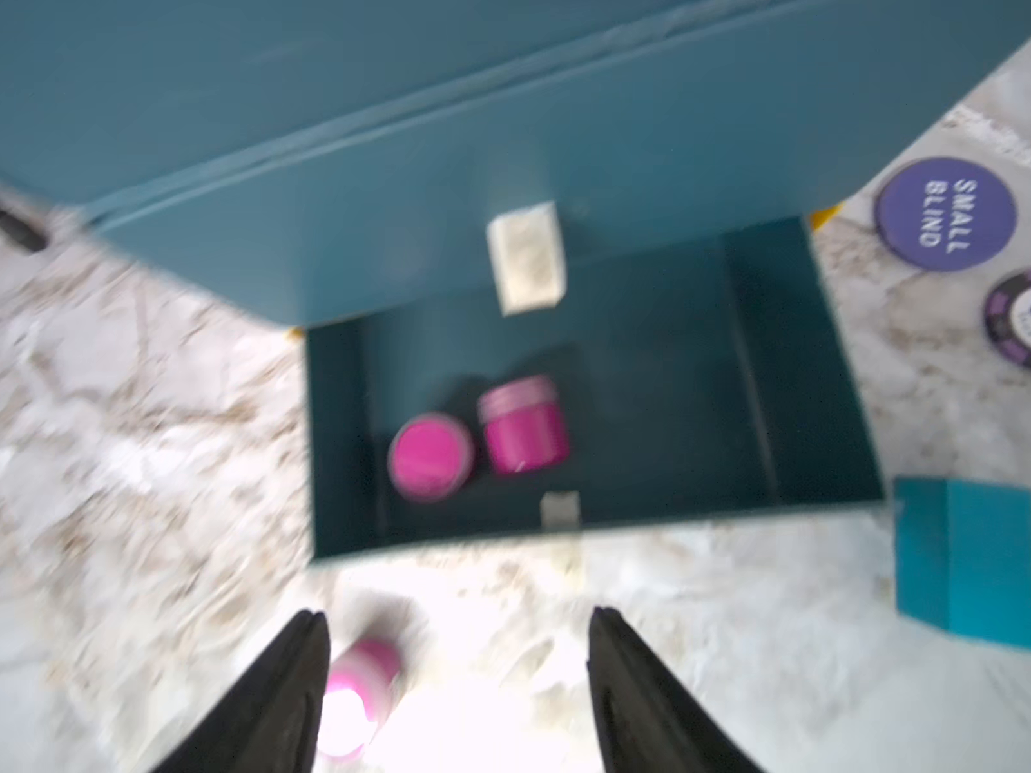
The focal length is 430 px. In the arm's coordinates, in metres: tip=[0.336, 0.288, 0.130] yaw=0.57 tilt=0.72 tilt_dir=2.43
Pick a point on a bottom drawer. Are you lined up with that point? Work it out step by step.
Bottom drawer: pixel (688, 347)
Going straight down, the gripper lands at: (520, 556)
Error right in the image ≈ 0.081 m
Error up in the image ≈ 0.089 m
Image right, in the arm's axes = (cos(yaw), sin(yaw)) = (cos(0.57), sin(0.57)) = (0.842, 0.540)
Image up, in the arm's axes = (-sin(yaw), cos(yaw)) = (-0.540, 0.842)
Move = error right * image right + error up * image up = 0.081 * (0.842, 0.540) + 0.089 * (-0.540, 0.842) = (0.020, 0.119) m
Goal = tip + move = (0.336, 0.288) + (0.020, 0.119) = (0.356, 0.407) m
Length of the move = sqrt(0.020^2 + 0.119^2) = 0.121 m
Lined up (within 0.02 m)? 0.121 >= 0.02, so no
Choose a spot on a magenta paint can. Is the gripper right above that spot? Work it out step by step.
Magenta paint can: pixel (520, 411)
Going straight down, the gripper lands at: (520, 556)
Error right in the image ≈ 0.006 m
Error up in the image ≈ 0.058 m
Image right, in the arm's axes = (cos(yaw), sin(yaw)) = (cos(0.57), sin(0.57)) = (0.842, 0.540)
Image up, in the arm's axes = (-sin(yaw), cos(yaw)) = (-0.540, 0.842)
Move = error right * image right + error up * image up = 0.006 * (0.842, 0.540) + 0.058 * (-0.540, 0.842) = (-0.026, 0.052) m
Goal = tip + move = (0.336, 0.288) + (-0.026, 0.052) = (0.310, 0.340) m
Length of the move = sqrt((-0.026)^2 + 0.052^2) = 0.058 m
Lined up (within 0.02 m)? 0.058 >= 0.02, so no
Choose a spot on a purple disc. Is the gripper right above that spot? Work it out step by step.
Purple disc: pixel (946, 210)
Going straight down, the gripper lands at: (520, 556)
Error right in the image ≈ 0.188 m
Error up in the image ≈ 0.139 m
Image right, in the arm's axes = (cos(yaw), sin(yaw)) = (cos(0.57), sin(0.57)) = (0.842, 0.540)
Image up, in the arm's axes = (-sin(yaw), cos(yaw)) = (-0.540, 0.842)
Move = error right * image right + error up * image up = 0.188 * (0.842, 0.540) + 0.139 * (-0.540, 0.842) = (0.083, 0.219) m
Goal = tip + move = (0.336, 0.288) + (0.083, 0.219) = (0.419, 0.507) m
Length of the move = sqrt(0.083^2 + 0.219^2) = 0.234 m
Lined up (within 0.02 m)? 0.234 >= 0.02, so no
